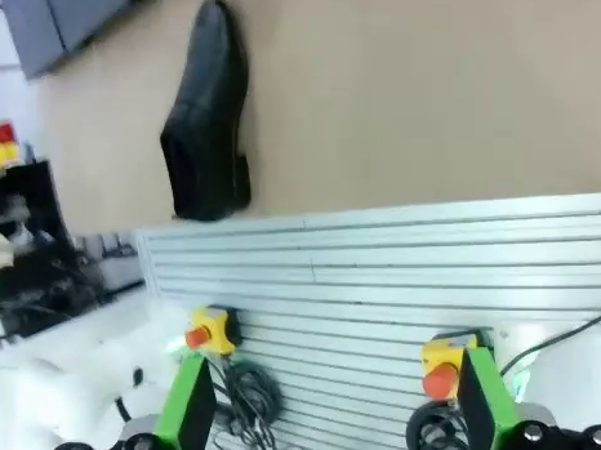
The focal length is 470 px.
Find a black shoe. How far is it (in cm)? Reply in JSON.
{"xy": [206, 165], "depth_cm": 51.7}
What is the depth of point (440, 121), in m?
0.43
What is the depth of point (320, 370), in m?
0.81
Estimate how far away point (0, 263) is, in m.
1.68
